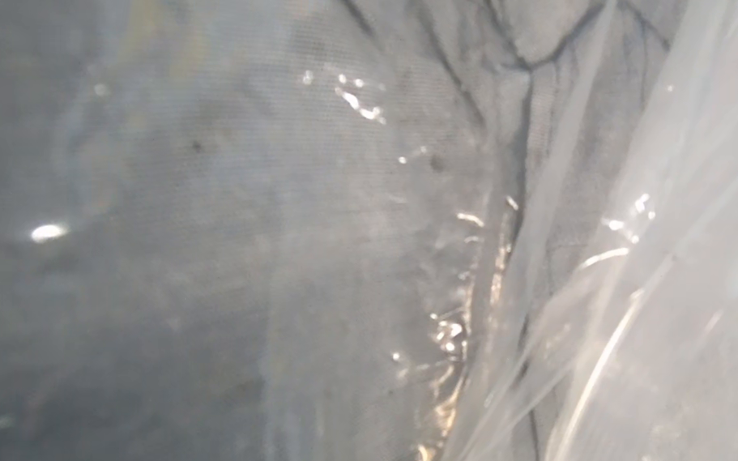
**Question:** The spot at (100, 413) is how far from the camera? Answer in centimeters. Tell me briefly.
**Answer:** 8.0 cm.

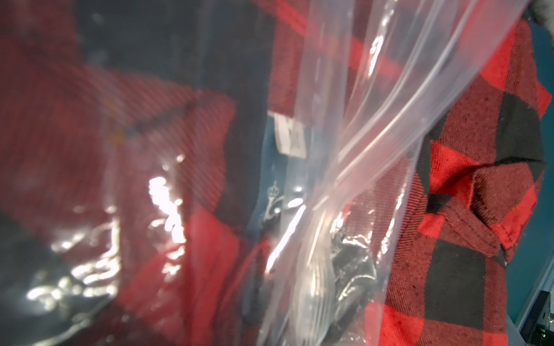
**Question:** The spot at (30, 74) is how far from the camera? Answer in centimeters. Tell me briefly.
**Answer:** 5.1 cm.

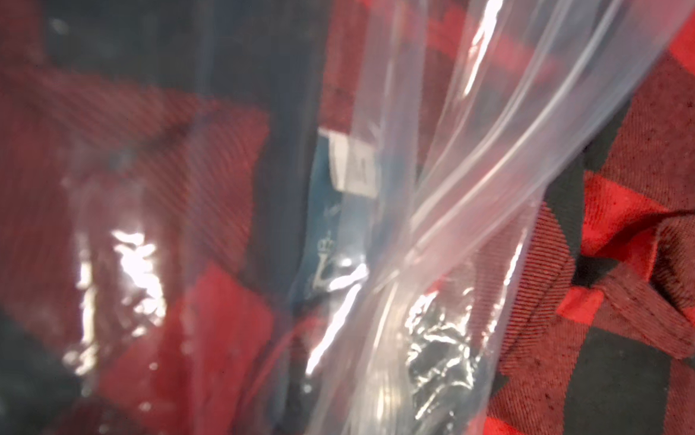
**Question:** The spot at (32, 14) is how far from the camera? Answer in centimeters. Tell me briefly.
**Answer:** 5.7 cm.

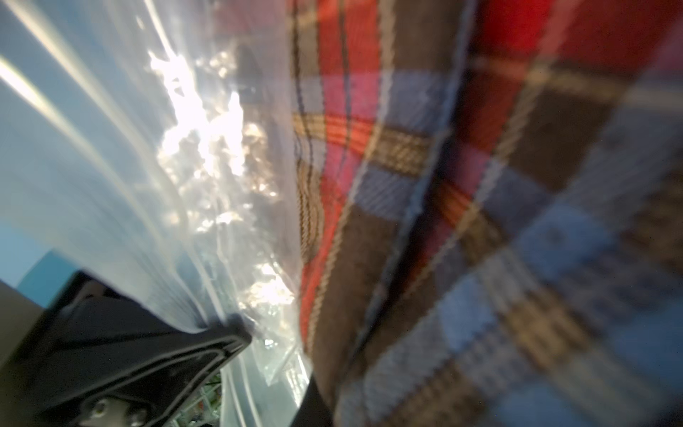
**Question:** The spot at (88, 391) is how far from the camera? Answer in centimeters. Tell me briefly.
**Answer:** 9.9 cm.

